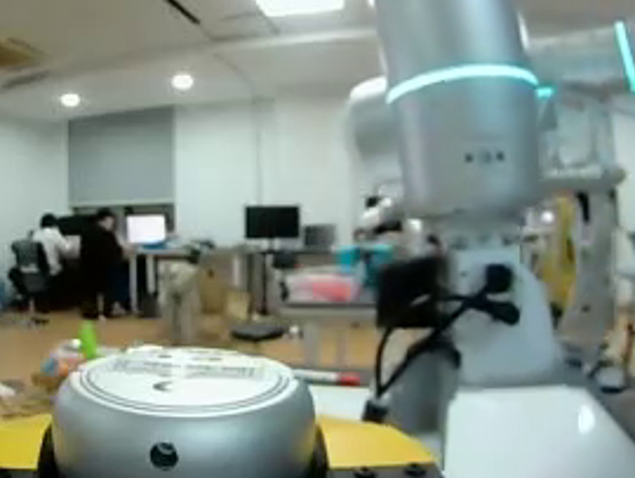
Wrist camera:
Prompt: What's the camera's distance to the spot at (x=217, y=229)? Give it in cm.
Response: 516.0 cm.

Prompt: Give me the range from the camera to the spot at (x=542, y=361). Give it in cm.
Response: 26.7 cm.

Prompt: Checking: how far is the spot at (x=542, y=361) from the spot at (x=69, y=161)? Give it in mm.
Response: 5954 mm.

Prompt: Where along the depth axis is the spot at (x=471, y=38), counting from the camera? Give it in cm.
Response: 26.1 cm.

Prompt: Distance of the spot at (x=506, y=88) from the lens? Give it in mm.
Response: 264 mm.

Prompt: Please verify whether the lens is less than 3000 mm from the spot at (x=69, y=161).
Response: Nope.

